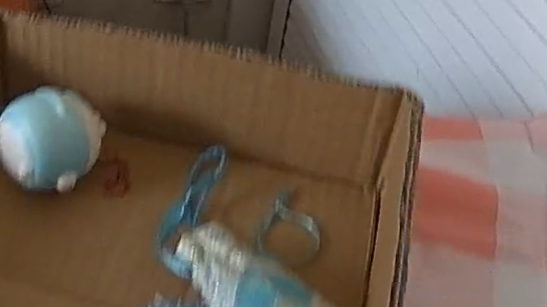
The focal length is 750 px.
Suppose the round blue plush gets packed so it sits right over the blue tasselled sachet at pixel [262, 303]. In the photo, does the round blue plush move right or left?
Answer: right
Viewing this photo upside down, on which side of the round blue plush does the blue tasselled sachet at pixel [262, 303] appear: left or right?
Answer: left
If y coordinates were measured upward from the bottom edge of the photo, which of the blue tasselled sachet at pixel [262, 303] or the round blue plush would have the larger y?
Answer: the round blue plush
